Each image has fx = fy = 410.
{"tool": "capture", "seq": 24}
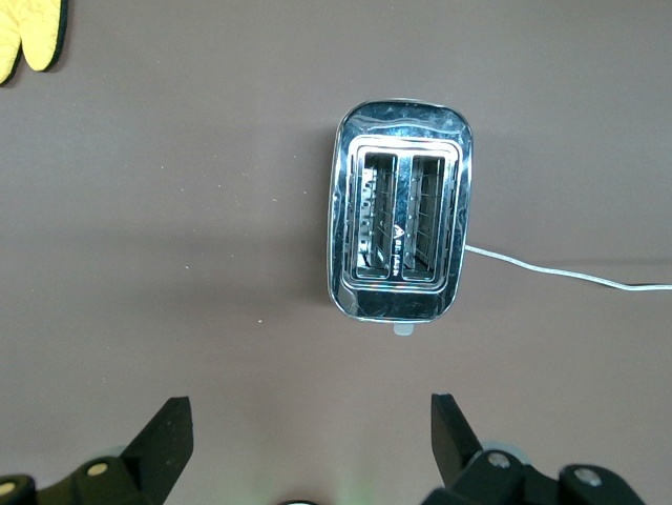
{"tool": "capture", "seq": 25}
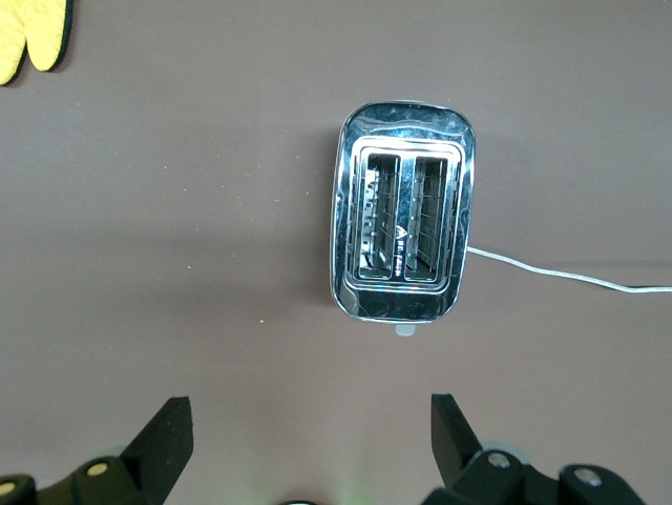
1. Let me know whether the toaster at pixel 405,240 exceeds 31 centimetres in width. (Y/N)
N
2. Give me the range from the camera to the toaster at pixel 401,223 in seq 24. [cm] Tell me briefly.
The z-distance from the camera to the toaster at pixel 401,223 in seq 24 is 44.7 centimetres.
